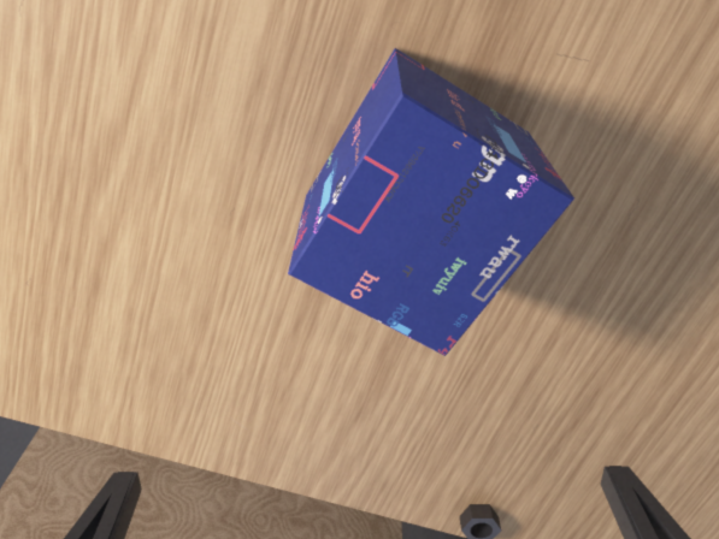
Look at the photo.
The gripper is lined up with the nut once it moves 2.7 inches to the right and 8.3 inches down.
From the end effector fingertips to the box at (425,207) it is 4.0 inches.
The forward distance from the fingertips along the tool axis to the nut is 6.6 inches.
